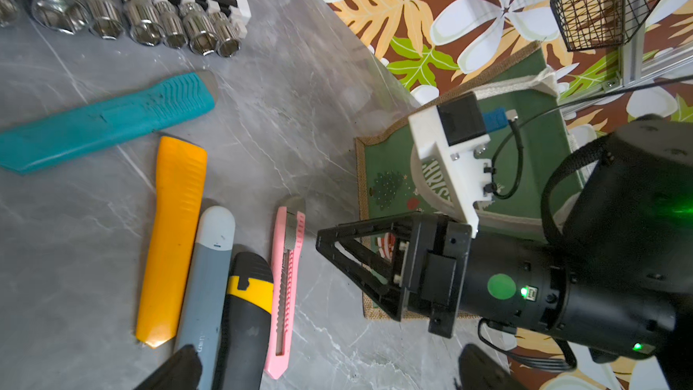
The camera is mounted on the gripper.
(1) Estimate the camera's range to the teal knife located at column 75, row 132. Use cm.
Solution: 16.5 cm
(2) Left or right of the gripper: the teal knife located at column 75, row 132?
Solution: Left
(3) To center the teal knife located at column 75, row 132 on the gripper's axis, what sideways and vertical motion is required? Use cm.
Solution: Left by 15.9 cm; up by 5.5 cm
